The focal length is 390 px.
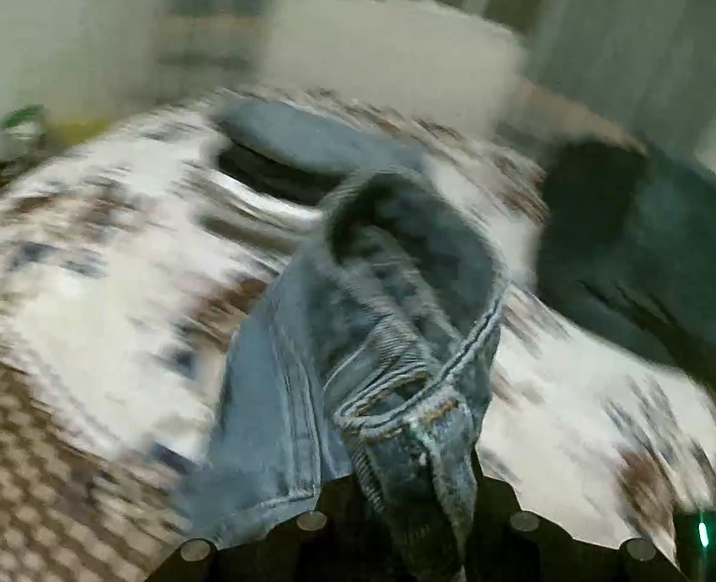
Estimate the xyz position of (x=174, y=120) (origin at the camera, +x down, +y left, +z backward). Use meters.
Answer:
(-0.415, 0.445, -0.780)

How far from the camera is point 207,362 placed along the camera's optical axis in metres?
0.302

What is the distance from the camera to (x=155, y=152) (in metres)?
0.610

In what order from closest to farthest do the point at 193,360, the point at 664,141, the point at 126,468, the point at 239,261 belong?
the point at 126,468, the point at 193,360, the point at 239,261, the point at 664,141

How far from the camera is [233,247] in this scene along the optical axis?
16.90 inches

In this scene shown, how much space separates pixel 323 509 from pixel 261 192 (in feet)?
1.553

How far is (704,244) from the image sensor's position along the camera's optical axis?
429mm

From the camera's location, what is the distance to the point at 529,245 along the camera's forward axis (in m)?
0.623

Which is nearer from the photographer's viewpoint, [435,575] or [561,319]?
[435,575]

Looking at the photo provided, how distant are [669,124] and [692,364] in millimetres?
1189

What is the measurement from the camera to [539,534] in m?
0.060

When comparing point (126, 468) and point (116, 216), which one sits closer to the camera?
point (126, 468)

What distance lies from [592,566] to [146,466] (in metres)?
0.270

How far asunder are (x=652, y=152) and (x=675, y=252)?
311 mm

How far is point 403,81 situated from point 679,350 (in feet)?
4.820

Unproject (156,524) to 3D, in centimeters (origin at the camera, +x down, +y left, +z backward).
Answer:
(14.4, 14.0, -19.3)

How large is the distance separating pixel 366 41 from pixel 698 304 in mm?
1599

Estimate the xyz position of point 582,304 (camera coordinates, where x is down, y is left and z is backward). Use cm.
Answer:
(1.3, -34.6, -52.7)

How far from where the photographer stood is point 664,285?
0.455 meters

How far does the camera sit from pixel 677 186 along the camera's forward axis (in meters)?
0.495

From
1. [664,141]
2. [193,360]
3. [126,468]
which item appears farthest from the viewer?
[664,141]

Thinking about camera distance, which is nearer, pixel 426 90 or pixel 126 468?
pixel 126 468

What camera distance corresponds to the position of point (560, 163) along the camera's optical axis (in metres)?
0.711
